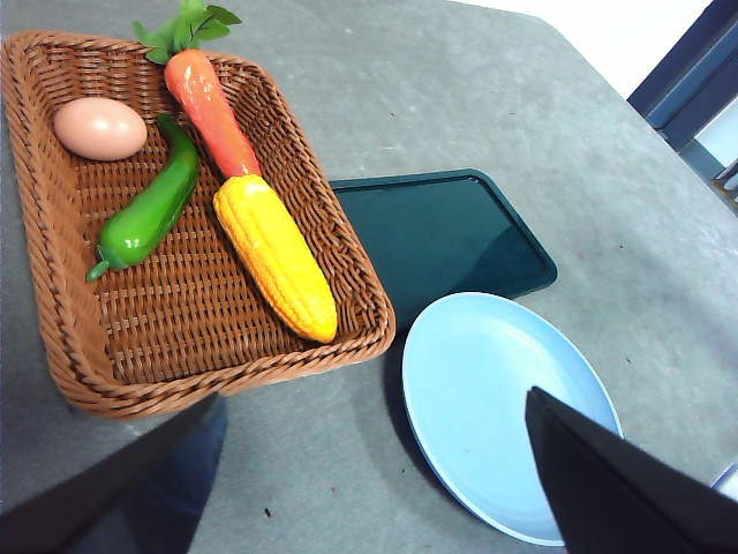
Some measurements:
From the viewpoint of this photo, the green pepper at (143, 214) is 33.8cm away.
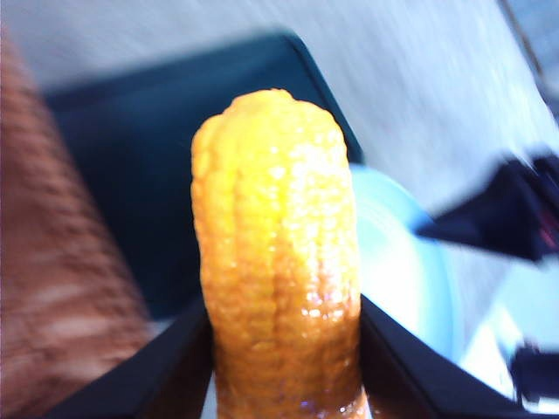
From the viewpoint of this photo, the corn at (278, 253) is 8.8cm away.
